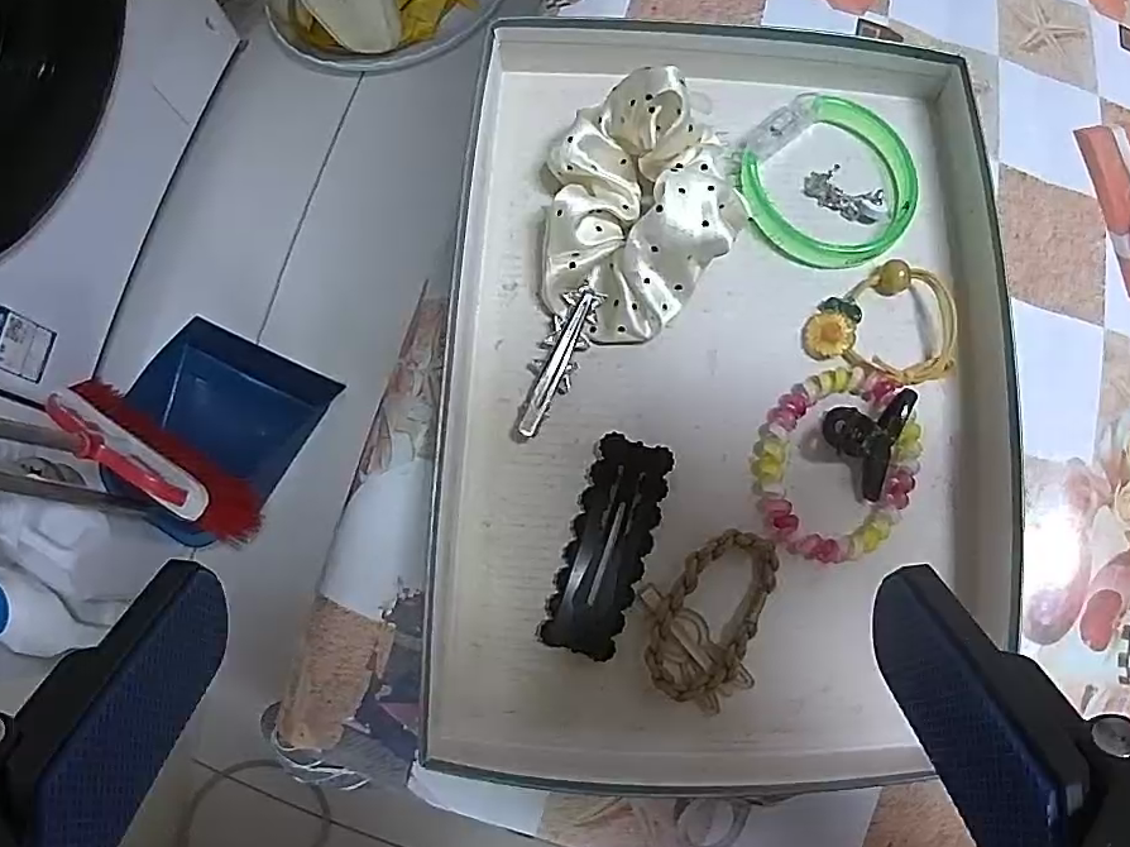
[request] Numbering the items starting from the image's right edge, which gets number 1, the cream dotted scrunchie or the bottle at (36, 607)?
(a) the cream dotted scrunchie (b) the bottle
[reply] a
[request] At a constant speed, which of the bottle at (36, 607) or the cream dotted scrunchie would the camera reach later if heading straight for it?
(a) the cream dotted scrunchie (b) the bottle
[reply] b
[request] Counting items across the picture from one side, which side, right or left, should you count from for the cream dotted scrunchie to be counted before the bottle at (36, 607)?
(a) right (b) left
[reply] a
[request] Would a depth camera at this viewpoint give the silver clip at (560, 360) a greater depth reading than the bottle at (36, 607)?
(a) no (b) yes
[reply] a
